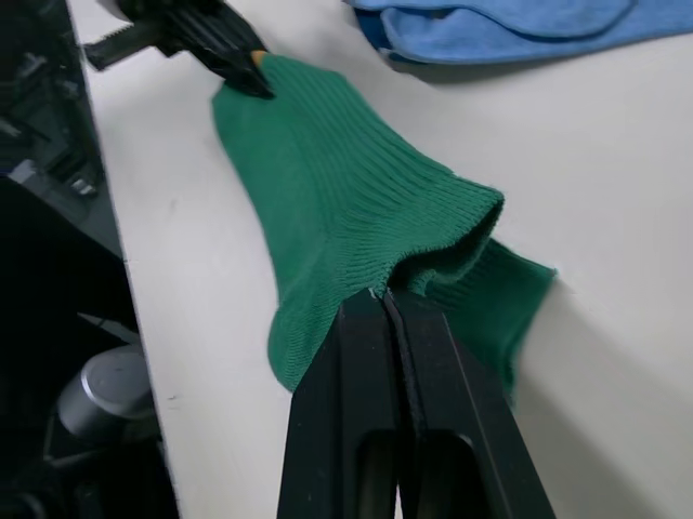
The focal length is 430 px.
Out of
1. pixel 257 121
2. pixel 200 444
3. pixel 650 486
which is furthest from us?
pixel 257 121

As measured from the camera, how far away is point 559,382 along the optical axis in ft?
0.525

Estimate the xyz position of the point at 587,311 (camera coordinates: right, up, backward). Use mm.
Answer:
(97, -21, -167)

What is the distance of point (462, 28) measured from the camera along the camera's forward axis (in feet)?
0.785

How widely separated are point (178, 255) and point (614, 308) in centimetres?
23.9

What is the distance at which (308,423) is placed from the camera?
6.0cm

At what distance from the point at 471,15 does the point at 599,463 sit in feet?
0.765

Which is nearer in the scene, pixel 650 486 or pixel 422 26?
pixel 650 486

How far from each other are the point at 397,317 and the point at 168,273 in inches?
8.91

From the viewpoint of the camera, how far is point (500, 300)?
15.7 cm

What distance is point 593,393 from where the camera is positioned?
15.5 cm

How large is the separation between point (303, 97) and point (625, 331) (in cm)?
18.5

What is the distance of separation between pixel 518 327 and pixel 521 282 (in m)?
0.017

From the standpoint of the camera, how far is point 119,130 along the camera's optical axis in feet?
1.225

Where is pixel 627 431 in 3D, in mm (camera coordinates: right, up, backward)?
(100, -61, -147)

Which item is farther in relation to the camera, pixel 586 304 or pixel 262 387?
pixel 262 387

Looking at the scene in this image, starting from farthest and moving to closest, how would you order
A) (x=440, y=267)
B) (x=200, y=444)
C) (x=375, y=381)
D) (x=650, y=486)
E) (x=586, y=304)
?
(x=200, y=444), (x=586, y=304), (x=650, y=486), (x=440, y=267), (x=375, y=381)

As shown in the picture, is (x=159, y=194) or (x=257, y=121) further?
(x=159, y=194)

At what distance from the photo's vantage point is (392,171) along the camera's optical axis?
6.57 inches

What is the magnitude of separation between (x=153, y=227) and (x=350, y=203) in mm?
177

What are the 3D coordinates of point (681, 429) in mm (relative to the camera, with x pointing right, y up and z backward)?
(116, -59, -142)

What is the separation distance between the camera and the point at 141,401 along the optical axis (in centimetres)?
37.9

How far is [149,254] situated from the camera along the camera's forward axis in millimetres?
282
